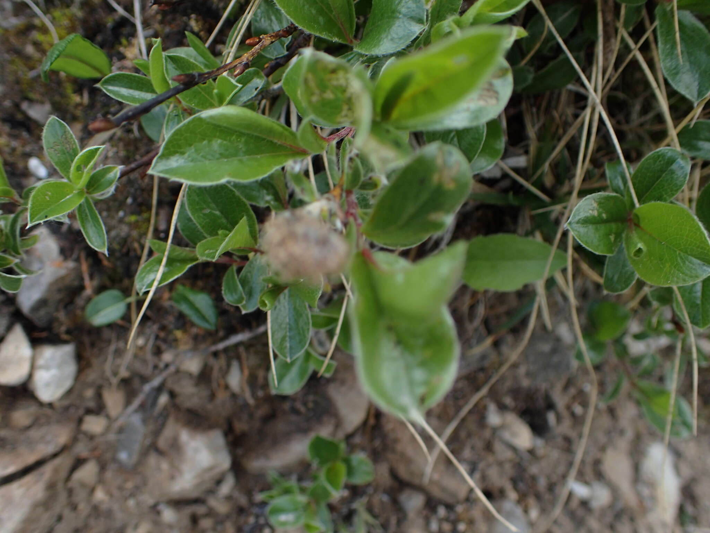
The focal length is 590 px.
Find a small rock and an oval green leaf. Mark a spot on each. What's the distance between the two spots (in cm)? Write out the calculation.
Small rock: at (47, 280), depth ~ 18.6 cm
Oval green leaf: at (226, 147), depth ~ 11.3 cm
Offset across the image ~ 7.7 cm
Depth offset = 18.6 - 11.3 = 7.3 cm
Straight-line distance = sqrt(offset across the image**2 + depth offset**2) = sqrt(7.7**2 + 7.3**2) = 10.6 cm
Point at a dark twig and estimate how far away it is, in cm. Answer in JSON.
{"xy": [194, 81], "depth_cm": 12.7}
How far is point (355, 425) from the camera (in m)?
0.234
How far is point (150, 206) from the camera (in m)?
0.186
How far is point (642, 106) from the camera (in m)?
0.199
